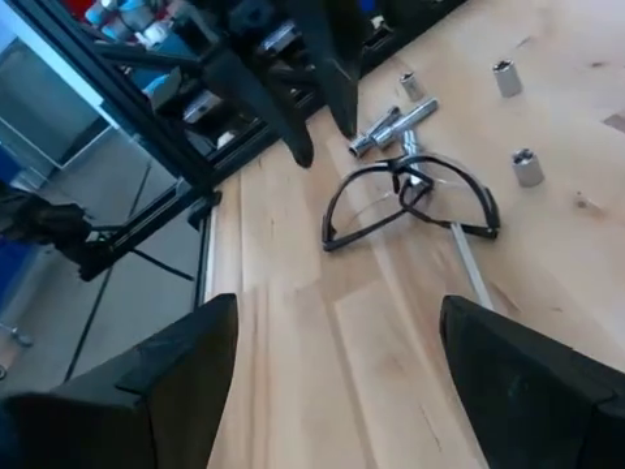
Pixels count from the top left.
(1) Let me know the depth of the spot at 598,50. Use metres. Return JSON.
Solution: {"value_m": 0.332}
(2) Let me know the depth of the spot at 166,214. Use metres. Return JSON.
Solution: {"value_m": 0.645}
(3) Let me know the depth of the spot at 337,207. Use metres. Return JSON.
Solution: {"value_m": 0.401}
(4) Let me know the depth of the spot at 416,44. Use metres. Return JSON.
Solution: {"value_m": 0.536}
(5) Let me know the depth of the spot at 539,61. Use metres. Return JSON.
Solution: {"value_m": 0.365}
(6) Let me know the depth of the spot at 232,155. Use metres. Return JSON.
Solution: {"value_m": 0.617}
